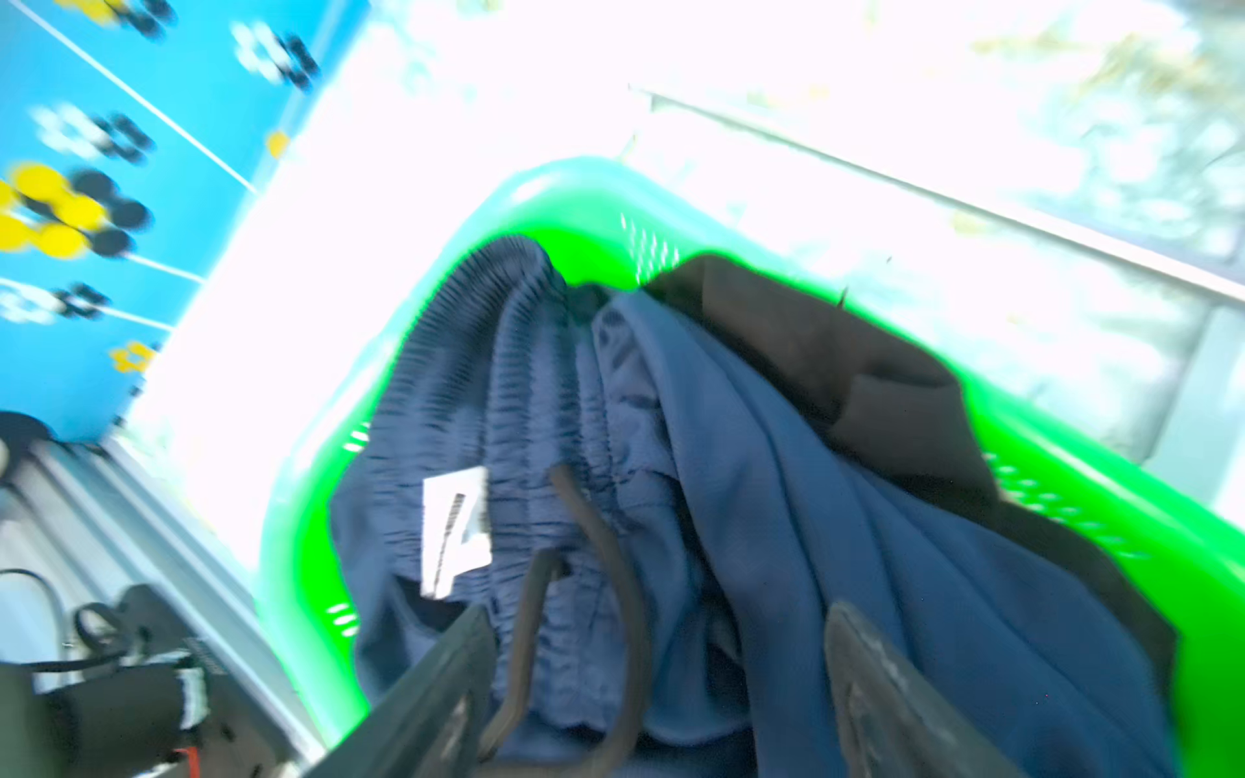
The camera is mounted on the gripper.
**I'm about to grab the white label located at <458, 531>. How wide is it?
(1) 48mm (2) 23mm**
2

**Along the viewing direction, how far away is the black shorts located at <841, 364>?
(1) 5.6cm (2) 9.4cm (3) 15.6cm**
3

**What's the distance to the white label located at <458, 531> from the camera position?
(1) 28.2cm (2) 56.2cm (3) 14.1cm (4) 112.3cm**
3

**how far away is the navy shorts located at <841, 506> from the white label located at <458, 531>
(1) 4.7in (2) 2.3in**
1

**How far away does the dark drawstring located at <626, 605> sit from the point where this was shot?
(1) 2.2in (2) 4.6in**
2

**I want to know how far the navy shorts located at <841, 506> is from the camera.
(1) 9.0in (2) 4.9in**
2

